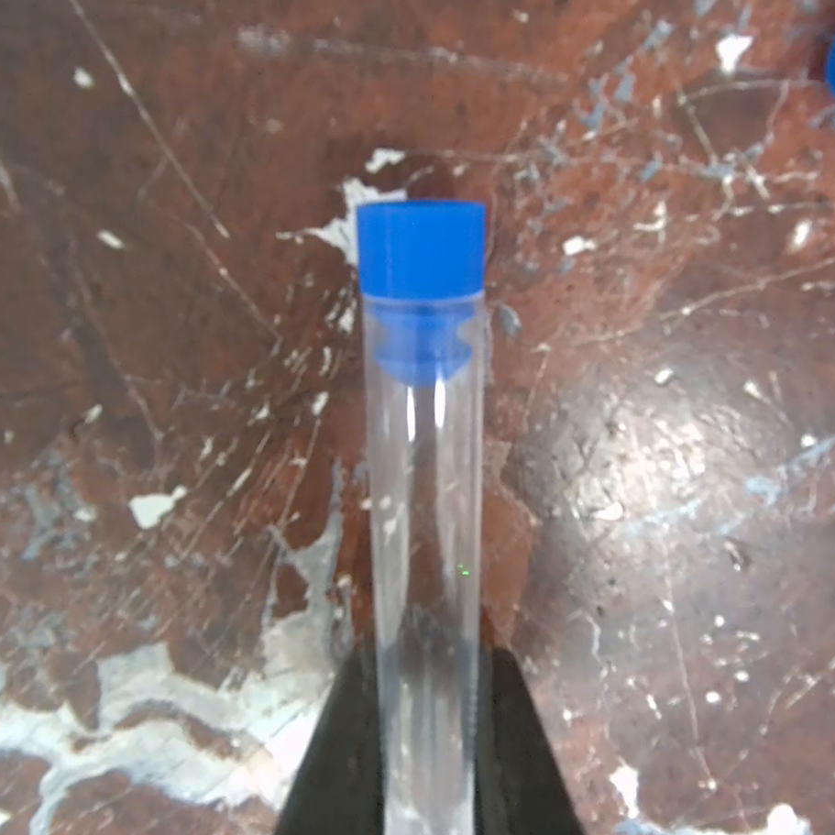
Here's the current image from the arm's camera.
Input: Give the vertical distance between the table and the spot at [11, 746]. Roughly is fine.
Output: roughly 0.00 m
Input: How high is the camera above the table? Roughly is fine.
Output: roughly 0.08 m
